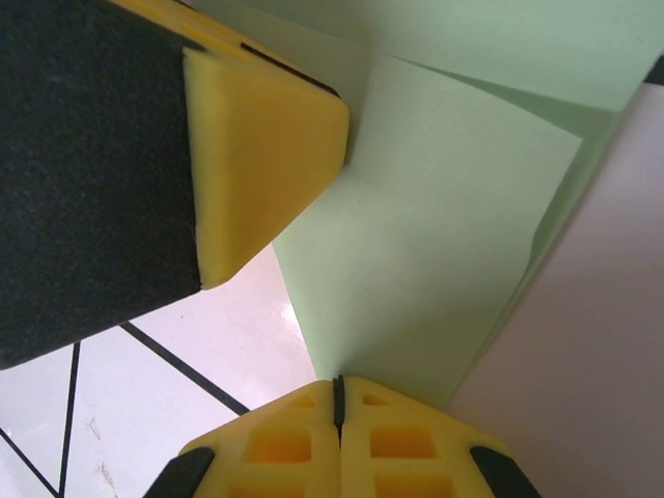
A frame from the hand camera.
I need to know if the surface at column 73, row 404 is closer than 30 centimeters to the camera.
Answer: yes
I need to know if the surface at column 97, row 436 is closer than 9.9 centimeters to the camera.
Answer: no
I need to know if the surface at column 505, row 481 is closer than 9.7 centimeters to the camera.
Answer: yes
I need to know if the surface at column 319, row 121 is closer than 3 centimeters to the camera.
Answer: no
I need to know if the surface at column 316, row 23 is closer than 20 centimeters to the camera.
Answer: yes
